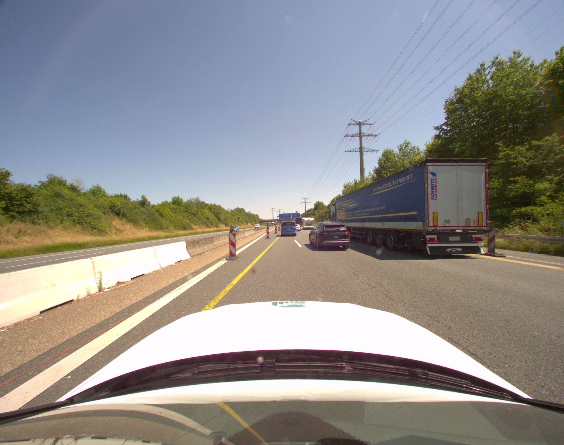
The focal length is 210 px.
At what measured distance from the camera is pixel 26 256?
679 inches

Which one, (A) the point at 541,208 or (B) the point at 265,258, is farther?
(A) the point at 541,208

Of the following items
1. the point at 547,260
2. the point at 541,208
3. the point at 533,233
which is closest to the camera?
the point at 547,260

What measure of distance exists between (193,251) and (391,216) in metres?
10.4

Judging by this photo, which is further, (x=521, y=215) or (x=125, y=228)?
(x=125, y=228)

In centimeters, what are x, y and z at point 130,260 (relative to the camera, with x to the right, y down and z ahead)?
(-467, 117, 632)

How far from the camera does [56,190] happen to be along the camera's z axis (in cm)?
2900

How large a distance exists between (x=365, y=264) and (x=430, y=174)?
14.6 ft

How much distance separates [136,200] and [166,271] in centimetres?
4970

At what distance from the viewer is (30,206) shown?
23964 mm

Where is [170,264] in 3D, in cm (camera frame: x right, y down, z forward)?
(-451, 169, 827)

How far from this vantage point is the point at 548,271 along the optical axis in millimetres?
6177

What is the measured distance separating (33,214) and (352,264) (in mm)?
35823

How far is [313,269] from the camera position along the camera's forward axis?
687 centimetres

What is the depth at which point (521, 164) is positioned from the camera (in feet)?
44.8

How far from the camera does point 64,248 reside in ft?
67.4

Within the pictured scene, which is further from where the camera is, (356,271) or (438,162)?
(438,162)

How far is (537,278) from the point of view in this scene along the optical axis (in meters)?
5.45

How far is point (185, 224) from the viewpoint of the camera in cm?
5516

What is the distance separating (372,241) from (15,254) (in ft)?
89.0

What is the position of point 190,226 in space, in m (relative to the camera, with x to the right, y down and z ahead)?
(-25.79, 1.39, 57.11)

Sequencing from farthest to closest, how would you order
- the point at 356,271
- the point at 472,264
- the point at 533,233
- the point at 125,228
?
the point at 125,228 > the point at 533,233 > the point at 472,264 > the point at 356,271

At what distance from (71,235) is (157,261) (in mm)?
28627
